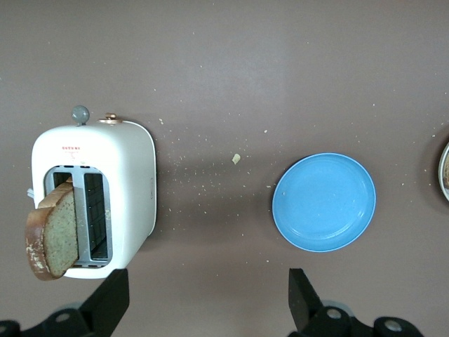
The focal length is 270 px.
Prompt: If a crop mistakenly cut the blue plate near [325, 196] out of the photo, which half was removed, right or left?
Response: right

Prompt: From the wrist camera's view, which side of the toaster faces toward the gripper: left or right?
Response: right

